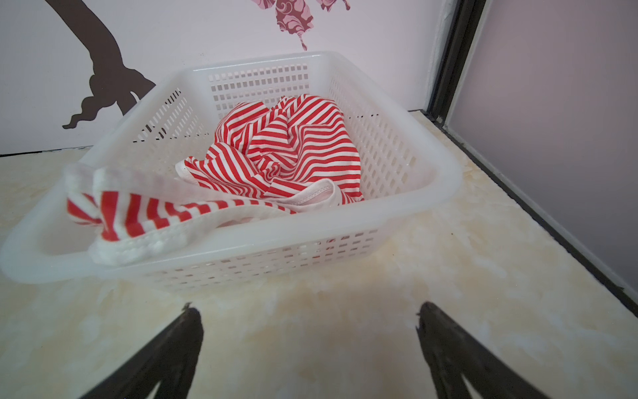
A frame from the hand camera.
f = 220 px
how should u move the fingers to reach the fabric at <280, 148> (side, height, depth)
Answer in a sentence.
Head 1.6 inches left, 0.6 inches up and 7.6 inches forward.
How far does the hand need to go straight ahead to be even with the white perforated basket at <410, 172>? Tell me briefly.
Roughly 4.0 inches ahead of the tips.
How far above or below the gripper's pointing line does the white perforated basket sit in the in-hand camera? Tell me briefly.
0.9 inches up.
